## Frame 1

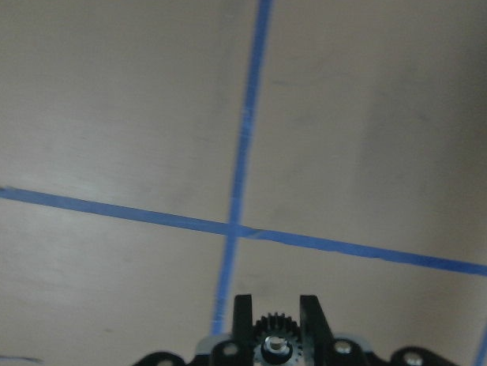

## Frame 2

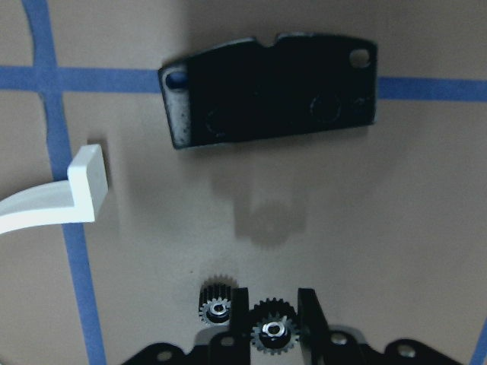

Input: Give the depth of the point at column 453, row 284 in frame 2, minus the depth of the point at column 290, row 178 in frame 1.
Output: -82 millimeters
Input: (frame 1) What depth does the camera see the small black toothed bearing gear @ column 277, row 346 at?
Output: 152 millimeters
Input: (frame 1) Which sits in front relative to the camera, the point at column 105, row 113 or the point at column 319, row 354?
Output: the point at column 319, row 354
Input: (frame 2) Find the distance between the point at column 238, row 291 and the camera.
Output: 154 millimeters
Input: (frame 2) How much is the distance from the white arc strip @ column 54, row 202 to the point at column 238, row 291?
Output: 86 millimeters
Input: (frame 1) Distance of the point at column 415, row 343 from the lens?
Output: 325 millimeters
